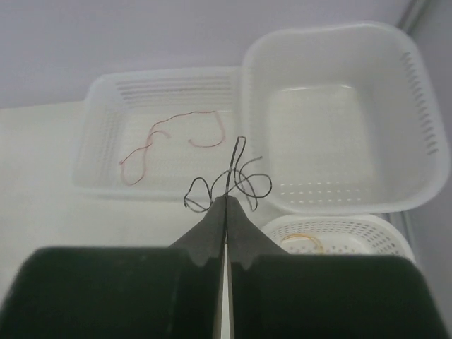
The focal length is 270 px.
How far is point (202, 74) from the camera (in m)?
0.568
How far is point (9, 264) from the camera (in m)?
0.582
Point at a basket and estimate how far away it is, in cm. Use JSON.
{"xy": [342, 123], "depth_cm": 60.3}
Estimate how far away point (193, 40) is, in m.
0.530
